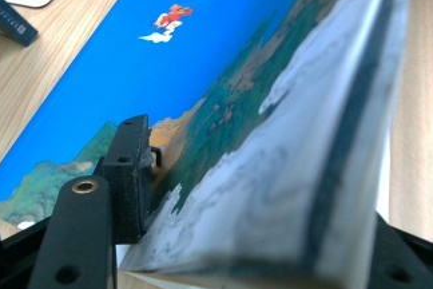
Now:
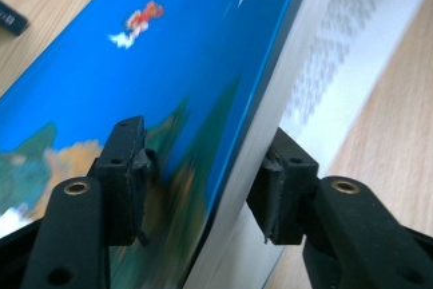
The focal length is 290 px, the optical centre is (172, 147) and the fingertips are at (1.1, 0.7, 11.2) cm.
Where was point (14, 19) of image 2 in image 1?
[24, 29]
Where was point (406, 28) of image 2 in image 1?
[407, 41]
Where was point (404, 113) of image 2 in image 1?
[421, 110]
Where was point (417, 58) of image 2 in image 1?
[422, 66]
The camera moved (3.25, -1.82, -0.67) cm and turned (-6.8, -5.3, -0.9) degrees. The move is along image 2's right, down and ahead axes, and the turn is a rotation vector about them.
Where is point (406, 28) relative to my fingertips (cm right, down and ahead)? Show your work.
Same point in image 1: (407, 41)
Lens distortion: small
With the camera's turn undone = (407, 41) rotated by (6.8, 5.3, 0.9) degrees = (473, -7)
Shift in x = 473 - 406 = 67 px
Pixels from centre = 473 - 172 = 301 px
Depth = (focal length * move right - pixels from centre * move ahead) / shift = (290 * 3.25 - 301 * (-0.67)) / 67 = (942.5 - (-201.67)) / 67 = 1144.17 / 67 = 17.1 cm
Right of the camera: about 14.0 cm
Down from the camera: about -7.1 cm
From the fingertips = (right, down, depth) - fingertips = (14.0, -7.1, 17.1) - (1.1, 0.7, 11.2) = (12.9, -7.8, 5.9) cm
Would the fingertips close on that exact spot? no
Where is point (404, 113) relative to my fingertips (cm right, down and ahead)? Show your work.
Same point in image 1: (421, 110)
Lens distortion: small
With the camera's turn undone = (421, 110) rotated by (6.8, 5.3, 0.9) degrees = (480, 74)
Shift in x = 480 - 404 = 76 px
Pixels from centre = 480 - 172 = 308 px
Depth = (focal length * move right - pixels from centre * move ahead) / shift = (290 * 3.25 - 308 * (-0.67)) / 76 = (942.5 - (-206.36)) / 76 = 1148.86 / 76 = 15.1 cm
Right of the camera = (x - centre x) * depth / focal length = (404 - 172) * 15.1 / 290 = 12.1 cm
Down from the camera = (y - centre y) * depth / focal length = (113 - 147) * 15.1 / 290 = -1.8 cm
From the fingertips = (right, down, depth) - fingertips = (12.1, -1.8, 15.1) - (1.1, 0.7, 11.2) = (11.0, -2.5, 3.9) cm
Would the fingertips close on that exact spot? no
